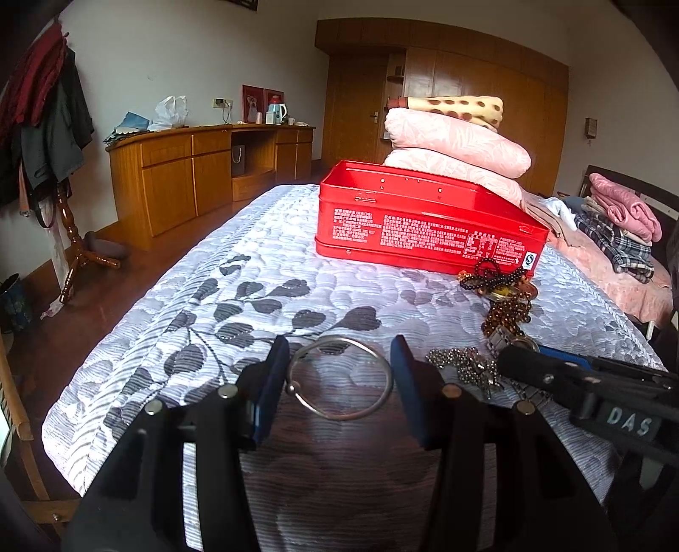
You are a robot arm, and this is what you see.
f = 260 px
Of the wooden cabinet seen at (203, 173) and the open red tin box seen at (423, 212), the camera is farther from the wooden cabinet.
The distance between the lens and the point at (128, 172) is 102 cm.
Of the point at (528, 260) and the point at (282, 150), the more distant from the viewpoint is the point at (282, 150).
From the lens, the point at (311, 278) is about 21 cm away.
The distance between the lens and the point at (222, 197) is 168 cm.
